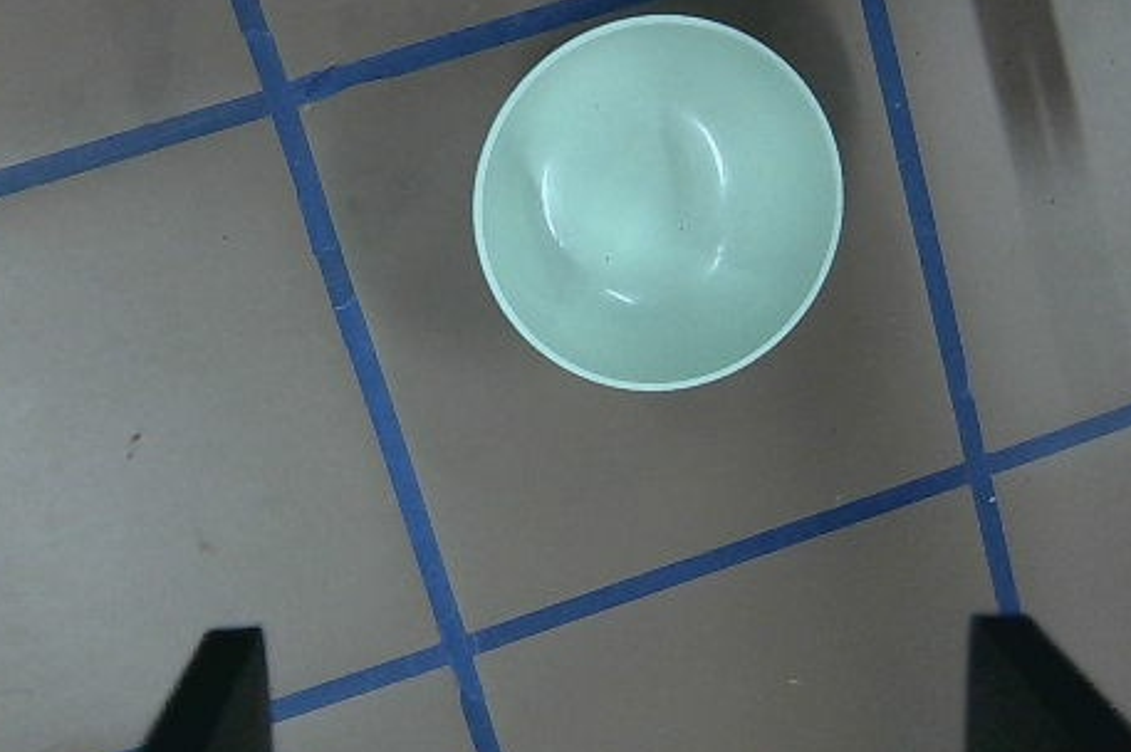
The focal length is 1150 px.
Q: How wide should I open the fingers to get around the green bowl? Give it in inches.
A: 5.3
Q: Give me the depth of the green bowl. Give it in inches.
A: 18.0
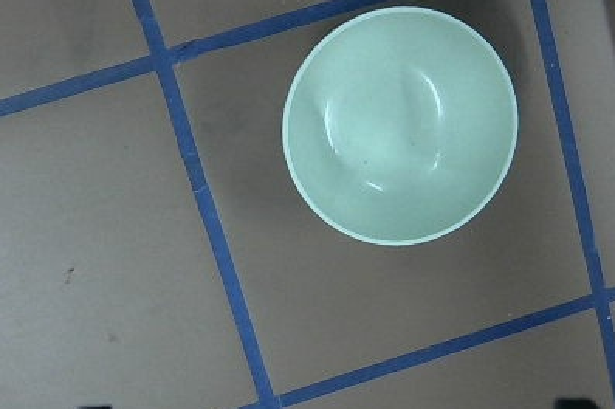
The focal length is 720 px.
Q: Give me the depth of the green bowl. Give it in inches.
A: 17.8
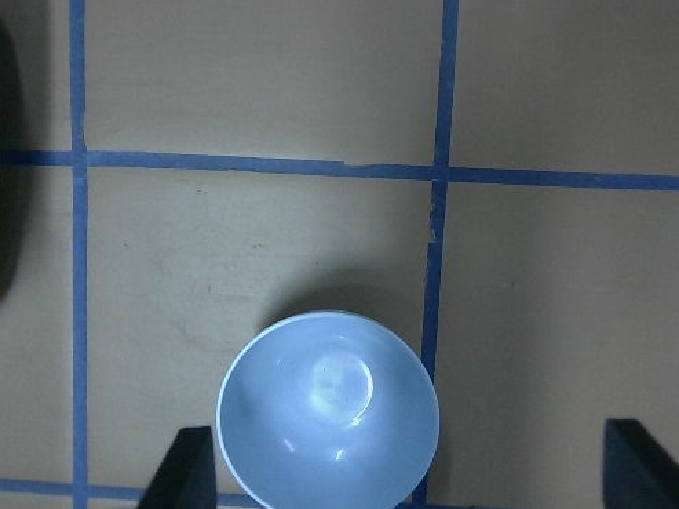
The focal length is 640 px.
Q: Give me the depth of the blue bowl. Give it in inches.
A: 17.4
